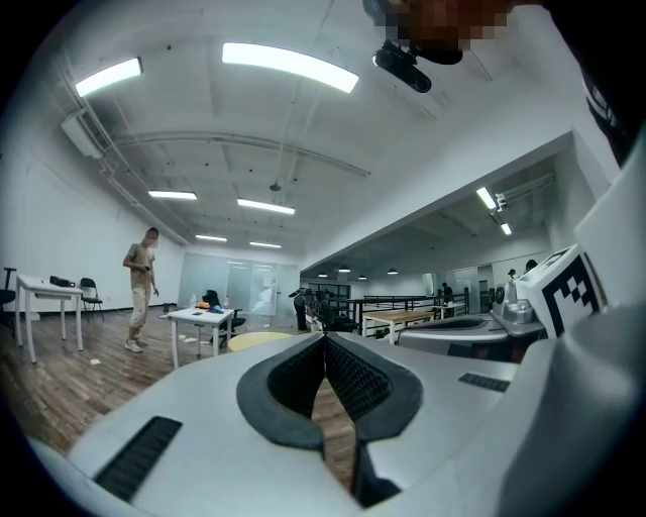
At what distance from the camera does point (263, 259) appear? Tell me briefly.
=> The distance from the camera to point (263, 259) is 21.4 feet.
How far is point (389, 195) from where the picture was taken? Use a full sentence.
=> Seen from the camera, point (389, 195) lies at a depth of 7.4 feet.
Is point (405, 144) more than 12 feet from where the picture was taken?
=> No.
Give the depth of point (314, 124) relative to the camera. Use a full sentence.
=> As far as I can tell, point (314, 124) is 6.3 feet from the camera.
Checking: how far is point (308, 145) from point (389, 195)? Tell me briefly.
=> The distance of point (308, 145) from point (389, 195) is about 5.3 feet.
distance camera point (308, 145)
Tell me briefly.
=> The picture puts point (308, 145) at a depth of 7.6 feet.
What is the distance between the camera and point (326, 135)? Use a full sentence.
=> From where the picture was taken, point (326, 135) is about 6.9 feet away.
